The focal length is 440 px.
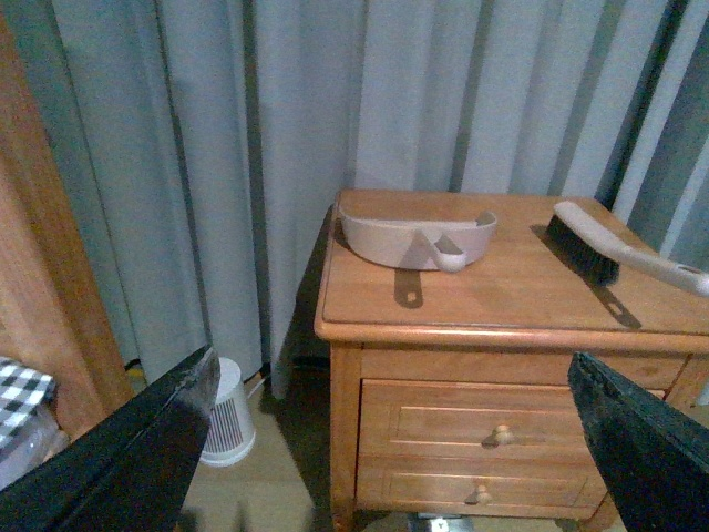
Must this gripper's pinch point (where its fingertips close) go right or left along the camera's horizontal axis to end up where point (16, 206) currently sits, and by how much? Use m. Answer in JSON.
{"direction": "left", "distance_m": 0.277}

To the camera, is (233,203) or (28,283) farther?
(233,203)

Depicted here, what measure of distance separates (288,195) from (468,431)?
46.9cm

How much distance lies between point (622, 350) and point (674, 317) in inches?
3.28

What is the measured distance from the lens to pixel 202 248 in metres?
0.811

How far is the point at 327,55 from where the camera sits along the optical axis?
2.294 ft

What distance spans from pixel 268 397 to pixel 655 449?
1000 mm

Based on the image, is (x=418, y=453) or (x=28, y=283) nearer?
(x=28, y=283)

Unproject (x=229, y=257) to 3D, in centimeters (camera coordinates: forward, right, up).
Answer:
(81.5, -22.8, 2.7)

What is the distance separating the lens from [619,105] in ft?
2.345

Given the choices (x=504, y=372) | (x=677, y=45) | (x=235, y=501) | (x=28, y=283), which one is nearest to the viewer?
(x=28, y=283)

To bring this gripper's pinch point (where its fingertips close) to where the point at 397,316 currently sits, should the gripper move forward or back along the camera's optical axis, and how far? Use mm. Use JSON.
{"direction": "forward", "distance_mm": 399}

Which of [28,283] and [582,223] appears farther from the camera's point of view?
[582,223]

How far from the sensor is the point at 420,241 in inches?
21.50

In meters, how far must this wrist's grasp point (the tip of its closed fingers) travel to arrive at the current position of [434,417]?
0.503

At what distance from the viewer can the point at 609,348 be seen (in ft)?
1.612

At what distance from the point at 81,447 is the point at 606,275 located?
23.76 inches

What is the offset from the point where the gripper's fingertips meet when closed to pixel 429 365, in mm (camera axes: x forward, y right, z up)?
(418, 80, -88)

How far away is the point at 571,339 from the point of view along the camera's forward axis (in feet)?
1.611

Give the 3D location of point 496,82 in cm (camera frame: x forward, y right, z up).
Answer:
(69.2, 22.5, 29.8)

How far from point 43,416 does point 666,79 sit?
0.906 metres

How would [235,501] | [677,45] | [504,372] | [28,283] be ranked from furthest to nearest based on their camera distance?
[235,501]
[677,45]
[504,372]
[28,283]

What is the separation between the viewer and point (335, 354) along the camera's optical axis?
51.2 cm

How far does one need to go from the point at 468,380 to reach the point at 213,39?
599 millimetres

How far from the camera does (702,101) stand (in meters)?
0.682

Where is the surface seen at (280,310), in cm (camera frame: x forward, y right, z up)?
(88.0, -14.5, -7.7)

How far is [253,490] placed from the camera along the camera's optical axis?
814mm
